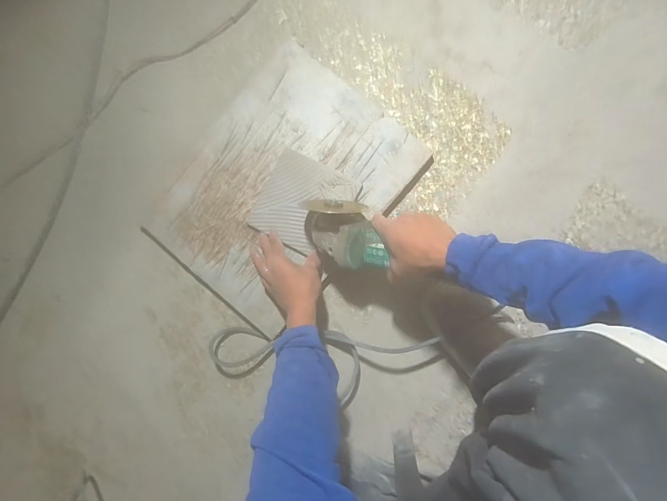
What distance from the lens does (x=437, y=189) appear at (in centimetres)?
59.1

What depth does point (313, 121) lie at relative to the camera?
0.595 meters

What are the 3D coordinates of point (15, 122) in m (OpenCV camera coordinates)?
(-0.697, -0.281, 0.751)

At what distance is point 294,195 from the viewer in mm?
591

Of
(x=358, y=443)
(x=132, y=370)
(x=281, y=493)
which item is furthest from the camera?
(x=132, y=370)

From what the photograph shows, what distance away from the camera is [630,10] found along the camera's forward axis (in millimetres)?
561

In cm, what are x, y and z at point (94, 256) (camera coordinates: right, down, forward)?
(-46.1, 1.1, 66.2)

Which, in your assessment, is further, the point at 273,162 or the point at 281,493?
the point at 273,162

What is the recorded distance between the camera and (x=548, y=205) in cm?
57.2

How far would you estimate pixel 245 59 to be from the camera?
2.091 feet

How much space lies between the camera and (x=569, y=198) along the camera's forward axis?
0.569 metres

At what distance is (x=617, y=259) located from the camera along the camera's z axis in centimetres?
28.3

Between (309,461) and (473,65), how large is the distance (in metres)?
0.637

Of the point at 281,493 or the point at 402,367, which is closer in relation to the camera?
the point at 281,493

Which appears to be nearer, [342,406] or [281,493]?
[281,493]

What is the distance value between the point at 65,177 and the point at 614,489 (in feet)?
2.767

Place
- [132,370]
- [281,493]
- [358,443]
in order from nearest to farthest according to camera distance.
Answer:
1. [281,493]
2. [358,443]
3. [132,370]

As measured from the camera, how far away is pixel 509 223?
58.0 cm

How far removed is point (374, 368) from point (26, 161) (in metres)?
0.897

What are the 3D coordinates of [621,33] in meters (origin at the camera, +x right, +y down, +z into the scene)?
(0.472, -0.356, 0.562)

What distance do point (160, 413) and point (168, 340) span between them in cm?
13.0

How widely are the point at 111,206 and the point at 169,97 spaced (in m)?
0.236

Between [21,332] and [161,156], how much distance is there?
0.441 metres
